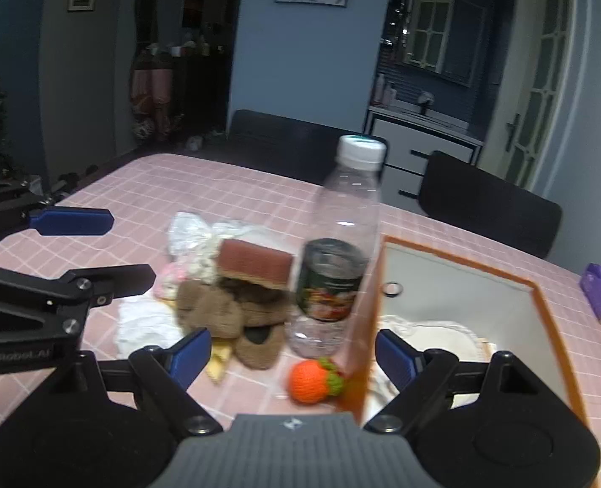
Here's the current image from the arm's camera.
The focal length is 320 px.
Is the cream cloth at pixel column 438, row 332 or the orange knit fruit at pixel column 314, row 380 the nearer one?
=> the orange knit fruit
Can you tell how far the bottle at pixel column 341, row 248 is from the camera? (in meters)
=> about 0.244 m
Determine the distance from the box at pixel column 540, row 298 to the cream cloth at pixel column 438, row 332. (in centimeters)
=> about 13.4 cm
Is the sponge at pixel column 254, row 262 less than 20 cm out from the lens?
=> nope
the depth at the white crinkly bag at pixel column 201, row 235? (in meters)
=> about 0.405 m
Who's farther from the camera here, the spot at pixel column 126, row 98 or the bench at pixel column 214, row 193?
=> the spot at pixel column 126, row 98
